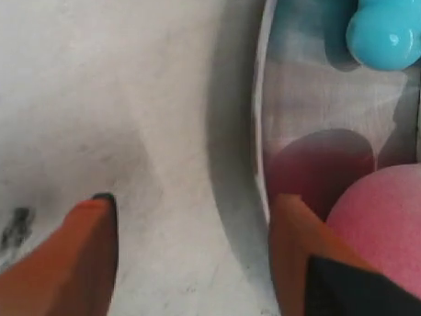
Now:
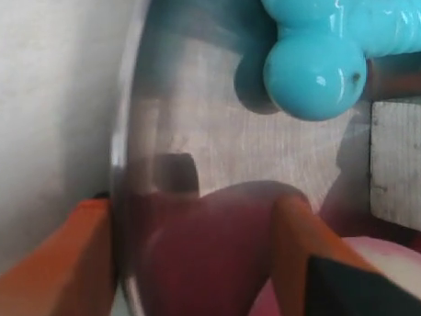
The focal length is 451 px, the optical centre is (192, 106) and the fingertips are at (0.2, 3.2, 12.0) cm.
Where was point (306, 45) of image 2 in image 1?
[384, 10]
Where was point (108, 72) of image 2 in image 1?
[241, 22]
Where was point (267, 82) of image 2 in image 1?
[350, 41]
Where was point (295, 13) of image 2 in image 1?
out of view
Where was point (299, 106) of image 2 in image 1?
[375, 58]
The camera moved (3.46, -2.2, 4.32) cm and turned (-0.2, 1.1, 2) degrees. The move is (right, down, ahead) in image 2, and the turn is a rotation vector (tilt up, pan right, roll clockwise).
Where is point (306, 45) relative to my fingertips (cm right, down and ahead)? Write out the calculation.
In image 1: (384, 10)
Lens distortion: small
Without the rotation = (384, 10) rotated by (0.2, -1.1, -2) degrees = (371, 3)
Shift in x = 371 - 306 = 65 px
Pixels from centre = 371 - 192 = 179 px
Depth = (focal length × move right - pixels from centre × move ahead) / shift = (451 × 3.46 - 179 × 4.32) / 65 = (1560.46 - 773.28) / 65 = 787.18 / 65 = 12.1 cm
Right of the camera = (x - centre x) × depth / focal length = (306 - 192) × 12.1 / 451 = 3.1 cm
Down from the camera = (y - centre y) × depth / focal length = (45 - 106) × 12.1 / 451 = -1.6 cm
From the fingertips = (right, down, depth) - fingertips = (3.1, -1.6, 12.1) - (0.2, 3.2, 12.0) = (2.9, -4.8, 0.1) cm
Between the fingers? no
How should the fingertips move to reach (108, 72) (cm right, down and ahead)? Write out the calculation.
In image 1: (241, 22)
Lens distortion: small
Without the rotation = (241, 22) rotated by (0.2, -1.1, -2) degrees = (229, 19)
Shift in x = 229 - 108 = 121 px
Pixels from centre = 229 - 192 = 37 px
Depth = (focal length × move right - pixels from centre × move ahead) / shift = (451 × 3.46 - 37 × 4.32) / 121 = (1560.46 - 159.84) / 121 = 1400.62 / 121 = 11.6 cm
Right of the camera = (x - centre x) × depth / focal length = (108 - 192) × 11.6 / 451 = -2.2 cm
Down from the camera = (y - centre y) × depth / focal length = (72 - 106) × 11.6 / 451 = -0.9 cm
From the fingertips = (right, down, depth) - fingertips = (-2.2, -0.9, 11.6) - (0.2, 3.2, 12.0) = (-2.4, -4.1, -0.4) cm
Between the fingers? no
